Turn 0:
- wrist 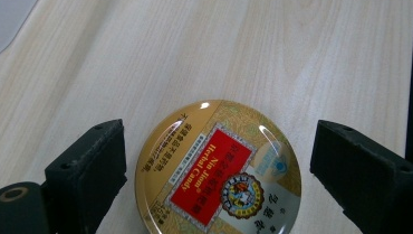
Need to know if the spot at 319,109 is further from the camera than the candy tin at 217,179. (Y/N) Y
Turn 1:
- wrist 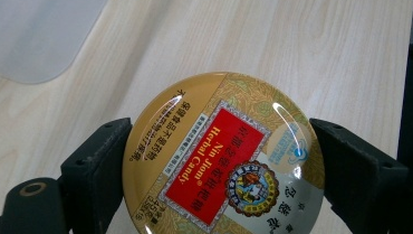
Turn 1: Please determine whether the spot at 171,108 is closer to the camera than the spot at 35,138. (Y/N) Y
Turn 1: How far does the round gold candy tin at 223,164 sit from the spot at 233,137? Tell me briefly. Close to 0.009 meters.
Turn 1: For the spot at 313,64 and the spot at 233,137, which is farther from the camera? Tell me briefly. I'd go with the spot at 313,64.
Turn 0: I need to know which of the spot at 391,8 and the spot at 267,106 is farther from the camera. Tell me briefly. Farther: the spot at 391,8
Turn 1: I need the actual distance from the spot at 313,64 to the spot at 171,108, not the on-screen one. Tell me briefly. Estimated: 0.139 meters.
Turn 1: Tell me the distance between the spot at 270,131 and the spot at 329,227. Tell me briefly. 0.109 meters or so.
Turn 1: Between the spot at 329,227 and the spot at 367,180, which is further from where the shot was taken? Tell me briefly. The spot at 329,227 is further away.
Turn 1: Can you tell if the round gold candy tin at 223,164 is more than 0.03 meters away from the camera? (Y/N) Y
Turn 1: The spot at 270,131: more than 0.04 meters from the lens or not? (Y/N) Y
